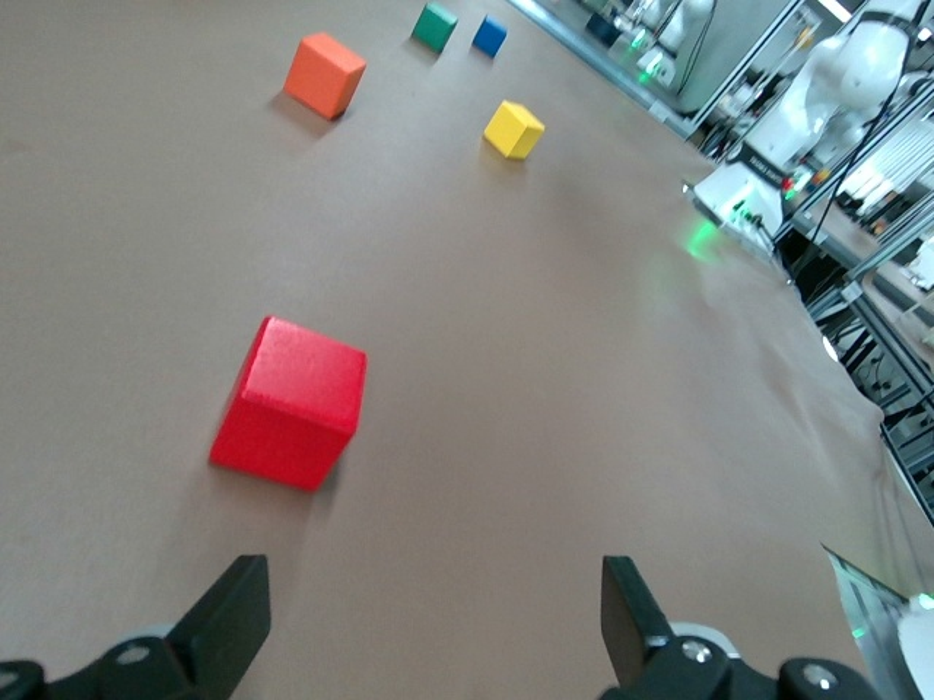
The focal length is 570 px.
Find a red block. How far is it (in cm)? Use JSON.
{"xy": [294, 411], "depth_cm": 22.5}
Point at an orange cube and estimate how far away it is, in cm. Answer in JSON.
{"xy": [326, 72], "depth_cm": 49.7}
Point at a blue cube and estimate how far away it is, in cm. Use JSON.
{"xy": [491, 35], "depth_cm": 107.5}
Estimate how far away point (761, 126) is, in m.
1.152
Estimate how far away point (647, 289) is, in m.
0.683
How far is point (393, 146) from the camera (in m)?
0.562
